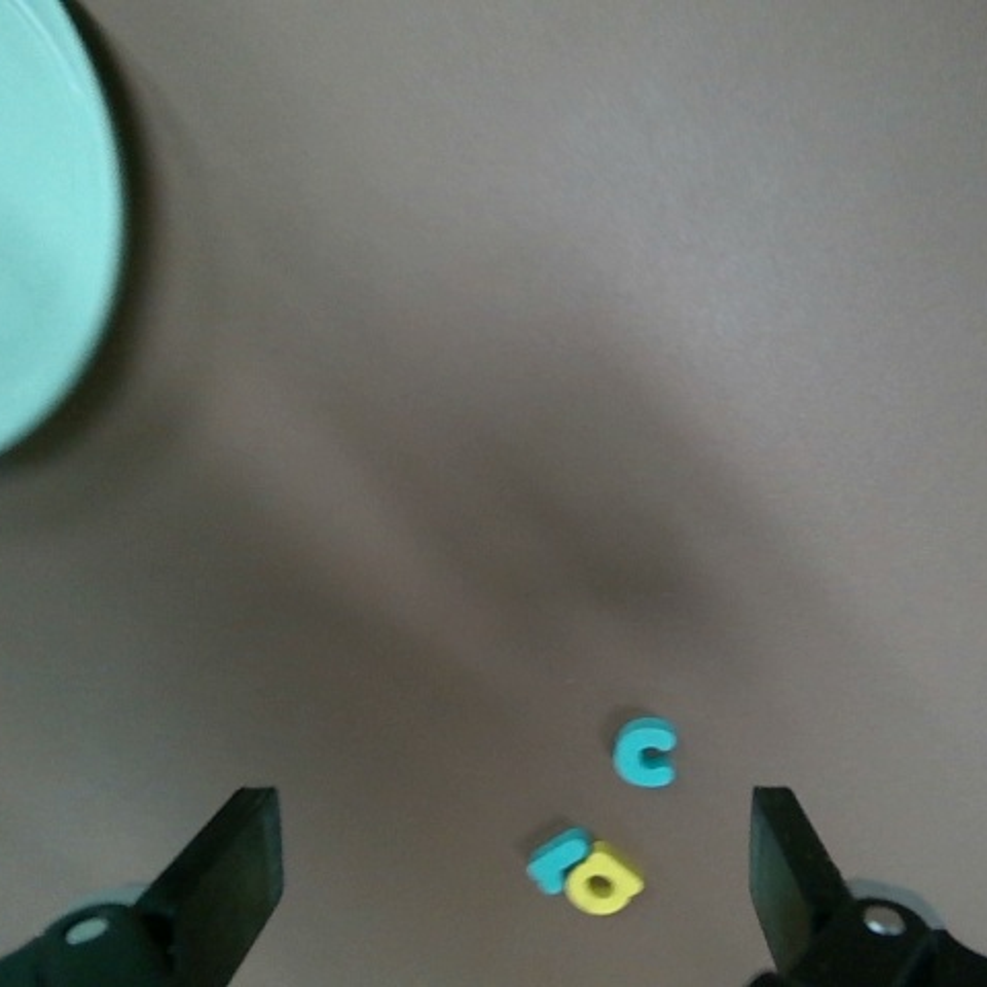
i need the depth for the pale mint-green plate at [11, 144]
26.0 centimeters
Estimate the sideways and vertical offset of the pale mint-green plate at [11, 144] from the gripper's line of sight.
Left by 17.3 centimeters, then up by 17.1 centimeters
